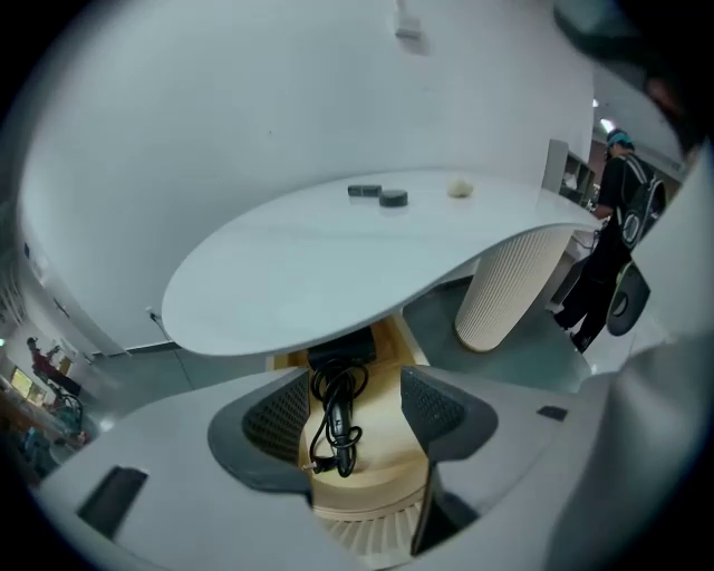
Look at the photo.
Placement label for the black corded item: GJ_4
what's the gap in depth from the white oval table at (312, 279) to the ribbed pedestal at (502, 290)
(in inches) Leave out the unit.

15.5

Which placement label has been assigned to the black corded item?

GJ_4

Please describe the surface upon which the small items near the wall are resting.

They rest on a smooth, glossy white tabletop with a rounded outline.

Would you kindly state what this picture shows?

A wide-angle view shows a white rounded table with an open drawer holding a black corded item, gripper jaws in the foreground, and a person with a backpack standing at the right.

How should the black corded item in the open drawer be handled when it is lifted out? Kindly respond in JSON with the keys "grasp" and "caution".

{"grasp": "Hold the solid black body rather than the cord", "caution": "Keep the looped cord from snagging on the drawer edges"}

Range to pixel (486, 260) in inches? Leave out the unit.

22.2

